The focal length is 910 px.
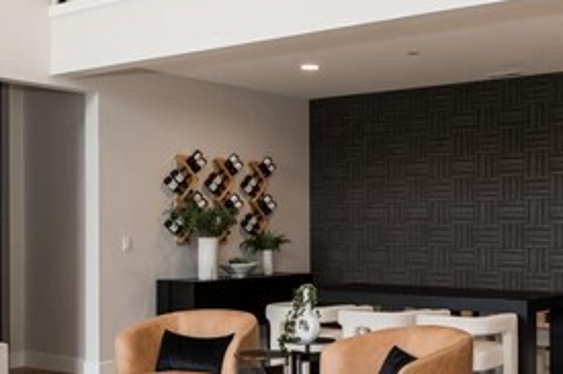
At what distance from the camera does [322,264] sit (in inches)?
356

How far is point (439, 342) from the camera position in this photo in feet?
13.3

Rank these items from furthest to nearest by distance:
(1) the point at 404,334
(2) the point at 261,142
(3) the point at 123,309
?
(2) the point at 261,142, (3) the point at 123,309, (1) the point at 404,334

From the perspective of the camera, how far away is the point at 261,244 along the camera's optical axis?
818 cm

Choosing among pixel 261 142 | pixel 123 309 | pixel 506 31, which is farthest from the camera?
pixel 261 142

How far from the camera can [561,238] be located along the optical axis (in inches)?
292

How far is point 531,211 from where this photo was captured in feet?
25.0

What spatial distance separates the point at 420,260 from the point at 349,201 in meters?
1.00

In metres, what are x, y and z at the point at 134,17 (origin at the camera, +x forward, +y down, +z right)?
(6.31, -1.11, -0.96)

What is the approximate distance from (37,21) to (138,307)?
7.56ft

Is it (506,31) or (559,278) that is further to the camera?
(559,278)

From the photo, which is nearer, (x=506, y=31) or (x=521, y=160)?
(x=506, y=31)

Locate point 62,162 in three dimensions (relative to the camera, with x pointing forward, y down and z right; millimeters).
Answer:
(7638, -182, -1761)

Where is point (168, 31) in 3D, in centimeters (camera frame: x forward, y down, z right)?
(607, -99, -71)

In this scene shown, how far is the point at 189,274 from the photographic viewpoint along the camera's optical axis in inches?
311

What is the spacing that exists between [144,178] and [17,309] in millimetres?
1675

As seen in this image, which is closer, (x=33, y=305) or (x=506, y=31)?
(x=506, y=31)

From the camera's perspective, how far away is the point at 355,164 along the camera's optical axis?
349 inches

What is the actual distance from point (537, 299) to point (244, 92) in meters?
3.57

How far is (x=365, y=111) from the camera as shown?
8.78 meters

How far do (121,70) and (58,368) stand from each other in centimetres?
253

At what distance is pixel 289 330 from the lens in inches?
181

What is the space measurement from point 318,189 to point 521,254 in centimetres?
231
